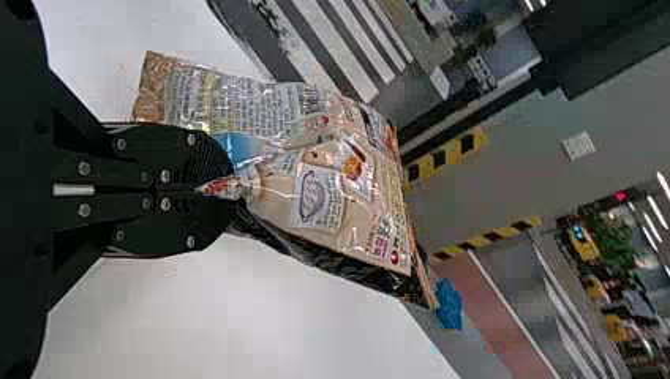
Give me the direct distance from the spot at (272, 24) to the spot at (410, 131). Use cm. Around 122.7 cm
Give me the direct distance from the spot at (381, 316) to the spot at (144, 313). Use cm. Around 36.0 cm
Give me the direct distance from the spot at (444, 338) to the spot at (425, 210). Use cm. Around 83.5 cm
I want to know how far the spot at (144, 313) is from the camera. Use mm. Around 291 mm
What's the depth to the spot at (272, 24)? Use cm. Around 237.6 cm
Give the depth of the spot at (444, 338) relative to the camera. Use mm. Around 2208 mm
